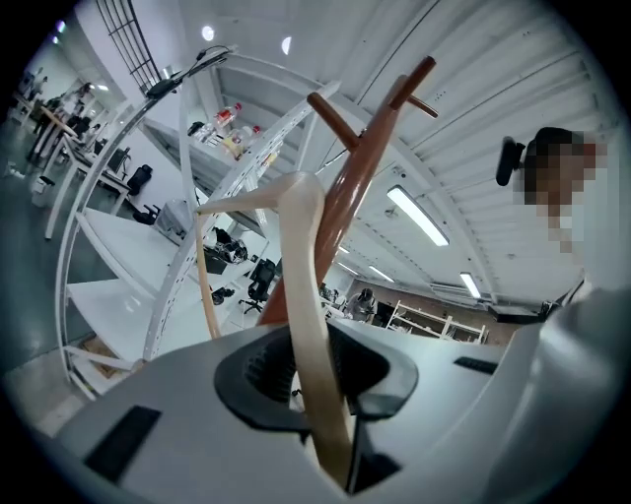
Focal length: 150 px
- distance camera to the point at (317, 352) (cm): 7.9
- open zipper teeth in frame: N
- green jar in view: N
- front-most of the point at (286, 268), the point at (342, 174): point at (286, 268)
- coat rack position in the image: (353, 187)
